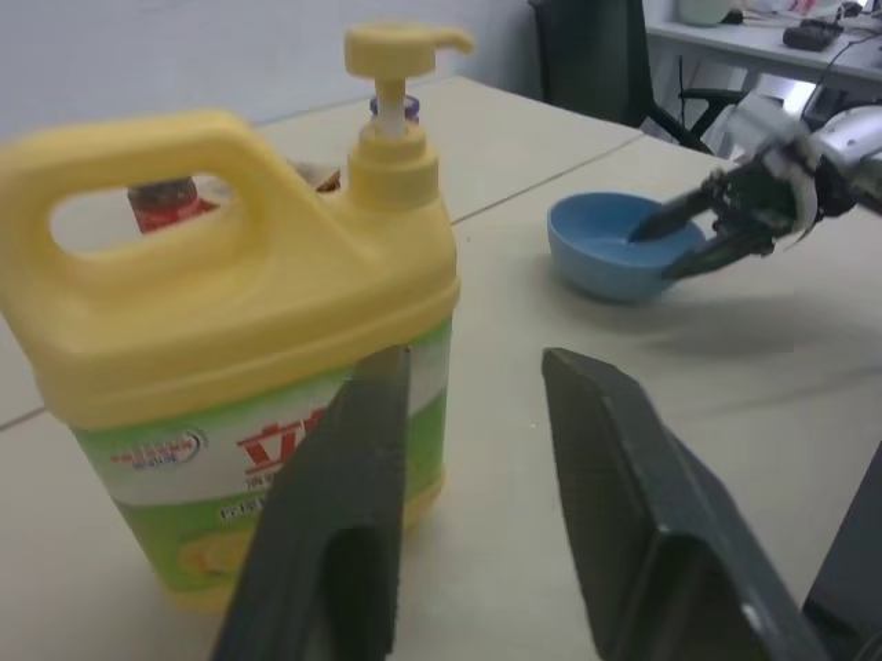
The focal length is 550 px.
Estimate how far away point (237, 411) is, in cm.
15.1
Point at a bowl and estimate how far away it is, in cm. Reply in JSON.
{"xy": [586, 254], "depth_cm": 39.3}
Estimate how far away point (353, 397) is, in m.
0.075
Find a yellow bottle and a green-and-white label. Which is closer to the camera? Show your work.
Yellow bottle: pixel (190, 347), depth ≈ 13.6 cm
Green-and-white label: pixel (188, 478), depth ≈ 16.0 cm
Compare the depths: 13.6 < 16.0
Closer: yellow bottle
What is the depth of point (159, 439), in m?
0.148
